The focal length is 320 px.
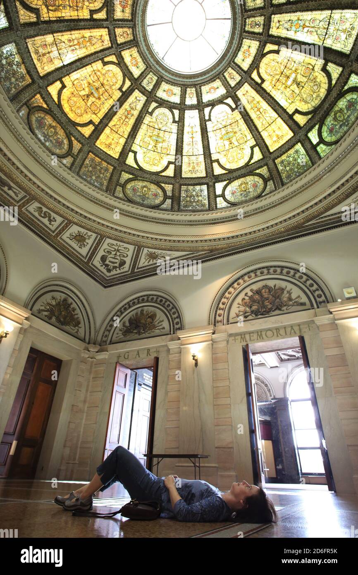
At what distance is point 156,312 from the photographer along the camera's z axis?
39.9 feet

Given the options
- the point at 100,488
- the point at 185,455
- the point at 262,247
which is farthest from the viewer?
the point at 262,247

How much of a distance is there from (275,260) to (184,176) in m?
4.89

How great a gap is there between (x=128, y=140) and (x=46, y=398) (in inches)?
386

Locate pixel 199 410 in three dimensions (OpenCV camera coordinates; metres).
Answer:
(0.62, 3.66, 9.49)

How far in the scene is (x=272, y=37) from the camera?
10109 millimetres

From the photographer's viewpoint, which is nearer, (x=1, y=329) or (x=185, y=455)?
(x=185, y=455)

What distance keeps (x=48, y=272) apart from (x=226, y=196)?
707cm

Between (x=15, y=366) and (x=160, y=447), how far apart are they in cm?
499

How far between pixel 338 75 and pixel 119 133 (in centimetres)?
736

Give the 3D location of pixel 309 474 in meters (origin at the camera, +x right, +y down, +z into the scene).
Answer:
(7.07, 10.14, 17.36)

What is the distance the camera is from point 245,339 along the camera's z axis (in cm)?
1021

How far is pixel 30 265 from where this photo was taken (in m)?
10.5

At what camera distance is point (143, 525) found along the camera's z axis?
279cm

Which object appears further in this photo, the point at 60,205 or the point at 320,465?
the point at 320,465

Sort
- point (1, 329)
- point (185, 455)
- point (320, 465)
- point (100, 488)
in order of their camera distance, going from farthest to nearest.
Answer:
1. point (320, 465)
2. point (1, 329)
3. point (185, 455)
4. point (100, 488)

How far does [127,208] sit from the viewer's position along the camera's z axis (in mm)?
11789

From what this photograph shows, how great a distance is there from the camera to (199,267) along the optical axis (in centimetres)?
1197

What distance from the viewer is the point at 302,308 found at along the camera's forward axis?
9.76 metres

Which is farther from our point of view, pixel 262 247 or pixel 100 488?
pixel 262 247

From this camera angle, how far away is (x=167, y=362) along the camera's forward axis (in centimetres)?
1112

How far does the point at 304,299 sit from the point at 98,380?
310 inches

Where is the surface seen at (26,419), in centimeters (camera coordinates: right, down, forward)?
(-491, 424, 1028)
